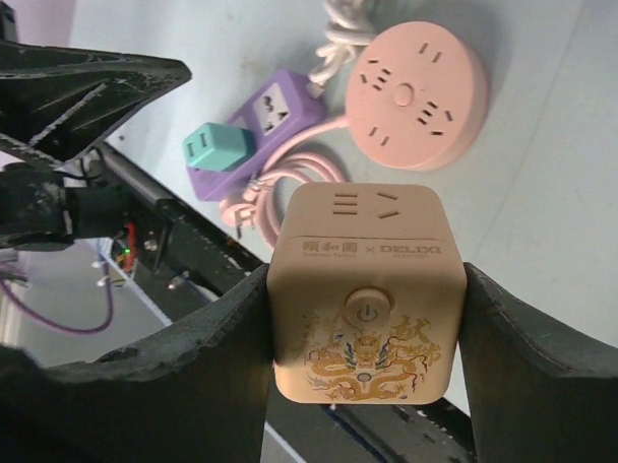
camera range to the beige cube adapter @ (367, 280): 0.116 m
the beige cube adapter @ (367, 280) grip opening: 0.054 m
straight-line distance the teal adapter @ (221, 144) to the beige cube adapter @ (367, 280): 0.272 m
